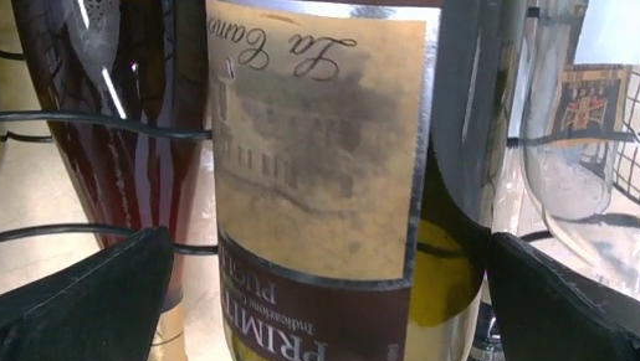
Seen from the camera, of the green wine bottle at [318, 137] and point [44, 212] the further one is point [44, 212].
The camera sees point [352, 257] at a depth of 11.5cm.
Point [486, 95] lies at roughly 10.8cm from the camera.
